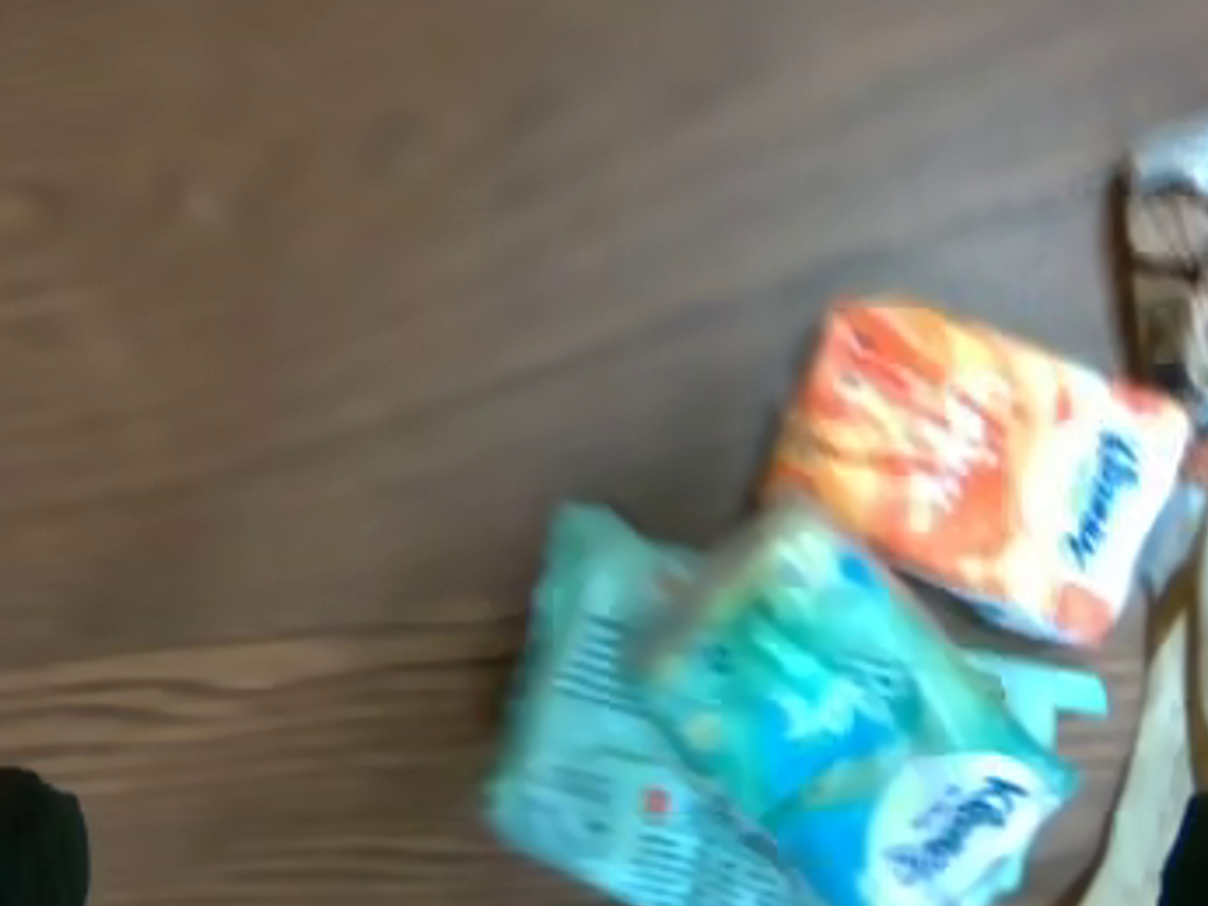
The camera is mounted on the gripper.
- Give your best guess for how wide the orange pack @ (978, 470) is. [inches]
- Around 2.1 inches, I'd say.
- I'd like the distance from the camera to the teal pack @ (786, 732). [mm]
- 210 millimeters, roughly.
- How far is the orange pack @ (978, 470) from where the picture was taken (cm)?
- 23.4 centimeters from the camera.
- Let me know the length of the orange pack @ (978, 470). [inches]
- I make the orange pack @ (978, 470) about 3.0 inches.
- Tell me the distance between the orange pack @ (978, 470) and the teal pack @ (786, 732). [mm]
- 69 millimeters or so.
